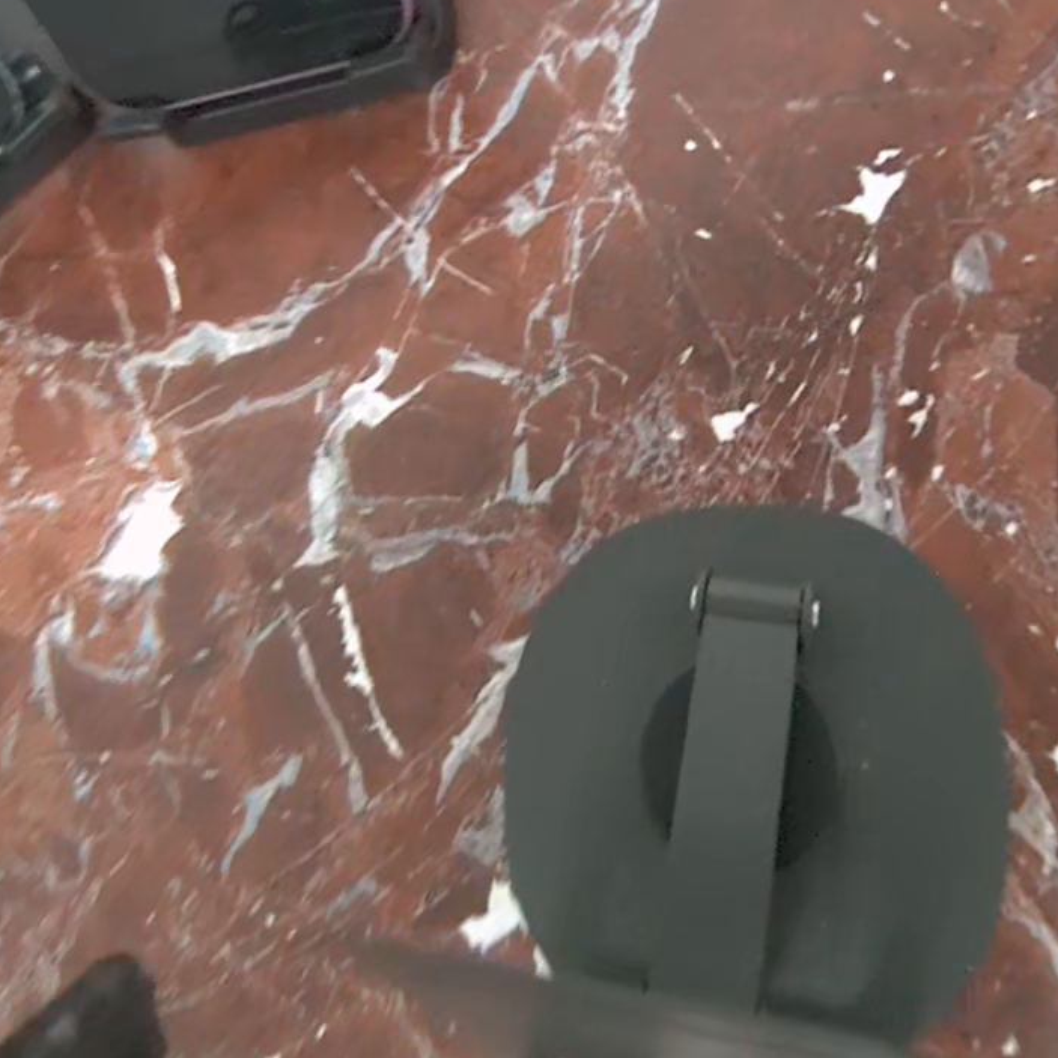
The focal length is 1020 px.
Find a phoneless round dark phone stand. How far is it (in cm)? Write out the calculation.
Pixel: (753, 700)
Endpoints: (505, 814), (987, 946)
Size in pixels = √((987 − 505)² + (946 − 814)²) = 500 px
Actual size ≈ 7.9 cm
Distance from the camera = focal length × actual size ÷ size in pixels = 1020 × 7.9 ÷ 500 = 16.1 cm
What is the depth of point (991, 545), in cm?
17.2
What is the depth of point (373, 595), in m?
0.191
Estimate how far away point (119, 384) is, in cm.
21.5
